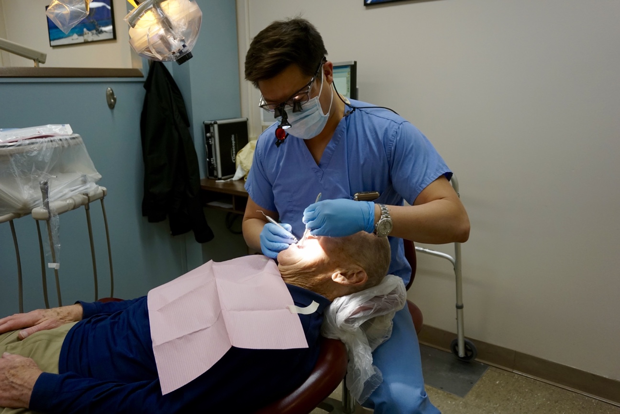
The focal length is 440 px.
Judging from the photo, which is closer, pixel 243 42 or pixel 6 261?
pixel 6 261

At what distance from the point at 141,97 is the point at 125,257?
0.87 meters

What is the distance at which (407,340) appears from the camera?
1270 millimetres

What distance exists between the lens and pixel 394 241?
1396mm

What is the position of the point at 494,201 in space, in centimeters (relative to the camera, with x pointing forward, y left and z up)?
(201, -85, 2)

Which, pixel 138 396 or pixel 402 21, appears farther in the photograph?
pixel 402 21

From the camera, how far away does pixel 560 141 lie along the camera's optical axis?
1.81 m

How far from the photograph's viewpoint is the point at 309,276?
48.8 inches

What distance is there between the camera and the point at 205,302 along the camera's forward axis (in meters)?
1.14

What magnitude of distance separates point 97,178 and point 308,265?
2.63 ft

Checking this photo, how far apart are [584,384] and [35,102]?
2.74 meters

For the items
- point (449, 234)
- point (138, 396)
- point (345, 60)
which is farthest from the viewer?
point (345, 60)

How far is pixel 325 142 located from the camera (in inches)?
55.3

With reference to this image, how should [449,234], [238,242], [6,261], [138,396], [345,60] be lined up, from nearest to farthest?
[138,396], [449,234], [6,261], [345,60], [238,242]

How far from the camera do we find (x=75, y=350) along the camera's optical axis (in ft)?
3.72

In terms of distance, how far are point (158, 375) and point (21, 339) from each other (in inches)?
18.4

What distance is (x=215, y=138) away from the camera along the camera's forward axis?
98.3 inches

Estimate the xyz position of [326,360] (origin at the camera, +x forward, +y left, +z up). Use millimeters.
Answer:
(1095, -41, -383)

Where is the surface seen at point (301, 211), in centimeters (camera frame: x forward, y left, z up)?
(144, 3, -2)

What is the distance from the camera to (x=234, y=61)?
267cm

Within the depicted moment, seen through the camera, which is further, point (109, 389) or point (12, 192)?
point (12, 192)

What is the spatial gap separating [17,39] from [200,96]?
2215 mm

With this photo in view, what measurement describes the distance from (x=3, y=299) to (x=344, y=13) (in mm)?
2116
